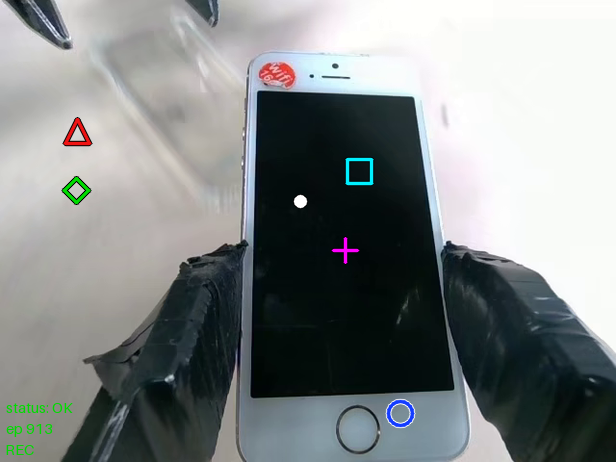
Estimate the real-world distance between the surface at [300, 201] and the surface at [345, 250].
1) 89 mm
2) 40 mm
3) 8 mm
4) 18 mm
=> 4)
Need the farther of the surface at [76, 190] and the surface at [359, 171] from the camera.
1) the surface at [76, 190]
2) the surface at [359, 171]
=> 1)
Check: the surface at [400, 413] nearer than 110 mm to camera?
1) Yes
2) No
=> 1)
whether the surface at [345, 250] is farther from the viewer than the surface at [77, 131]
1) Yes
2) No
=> 2)
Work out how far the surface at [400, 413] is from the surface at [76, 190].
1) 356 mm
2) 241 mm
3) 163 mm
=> 3)
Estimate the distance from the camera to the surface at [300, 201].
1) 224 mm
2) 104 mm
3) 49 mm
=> 2)
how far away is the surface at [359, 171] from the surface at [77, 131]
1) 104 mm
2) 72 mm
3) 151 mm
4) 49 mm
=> 3)
